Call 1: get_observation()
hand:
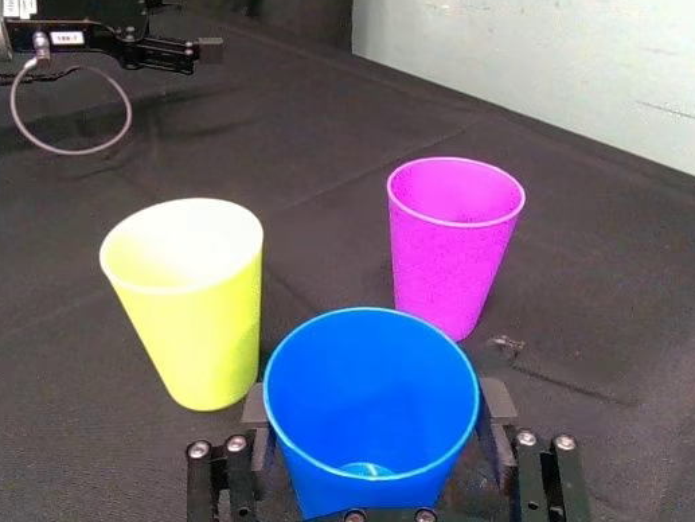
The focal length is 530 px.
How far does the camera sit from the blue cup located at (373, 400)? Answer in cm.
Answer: 19.5 cm
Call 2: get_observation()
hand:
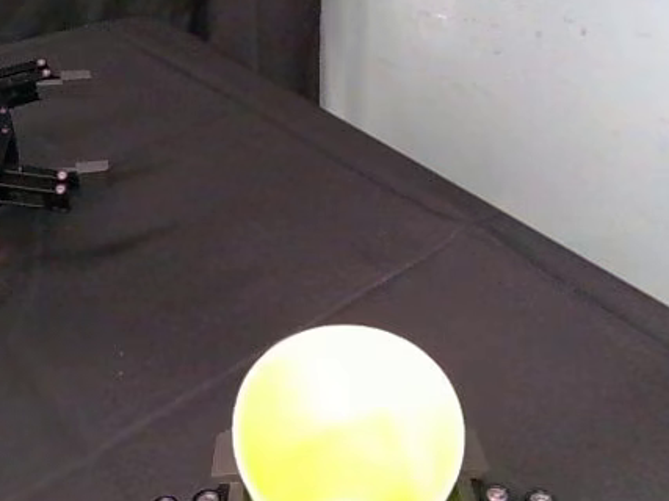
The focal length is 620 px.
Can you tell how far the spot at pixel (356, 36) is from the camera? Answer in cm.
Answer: 95.4 cm
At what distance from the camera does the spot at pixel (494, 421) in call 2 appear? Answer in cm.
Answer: 33.3 cm
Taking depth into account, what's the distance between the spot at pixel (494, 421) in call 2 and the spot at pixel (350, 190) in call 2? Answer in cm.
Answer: 23.6 cm
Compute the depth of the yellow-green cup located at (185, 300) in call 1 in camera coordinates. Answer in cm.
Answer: 19.1 cm
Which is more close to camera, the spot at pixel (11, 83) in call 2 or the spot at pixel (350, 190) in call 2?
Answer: The spot at pixel (11, 83) in call 2
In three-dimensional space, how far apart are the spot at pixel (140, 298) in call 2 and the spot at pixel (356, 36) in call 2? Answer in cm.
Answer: 67.5 cm
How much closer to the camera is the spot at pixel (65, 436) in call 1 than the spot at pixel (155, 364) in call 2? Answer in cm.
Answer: 12.6 cm
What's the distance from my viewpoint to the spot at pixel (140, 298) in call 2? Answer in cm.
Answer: 40.2 cm
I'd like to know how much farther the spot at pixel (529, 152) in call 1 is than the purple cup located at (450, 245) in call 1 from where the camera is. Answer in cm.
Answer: 23.1 cm
